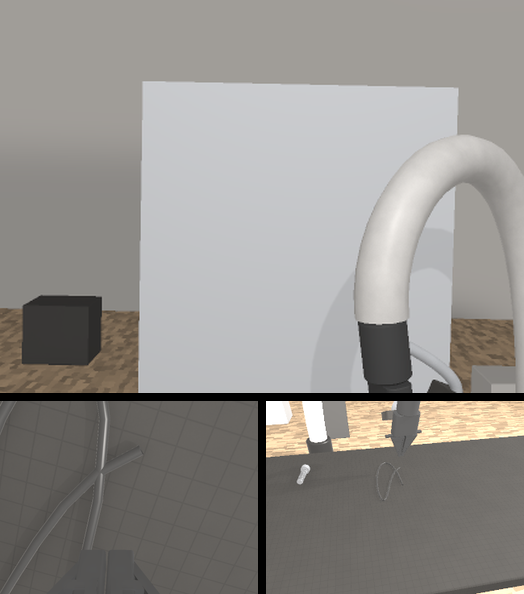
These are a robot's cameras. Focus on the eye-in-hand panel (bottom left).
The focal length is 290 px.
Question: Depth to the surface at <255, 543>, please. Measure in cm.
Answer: 16.0 centimeters.

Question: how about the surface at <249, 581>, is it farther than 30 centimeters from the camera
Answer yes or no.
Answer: No.

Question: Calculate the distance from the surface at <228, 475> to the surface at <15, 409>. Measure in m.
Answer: 0.108 meters.

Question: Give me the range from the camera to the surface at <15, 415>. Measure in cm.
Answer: 13.8 centimeters.

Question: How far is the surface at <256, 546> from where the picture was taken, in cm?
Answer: 16.0 centimeters.

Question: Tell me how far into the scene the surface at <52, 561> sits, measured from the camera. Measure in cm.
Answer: 16.9 centimeters.

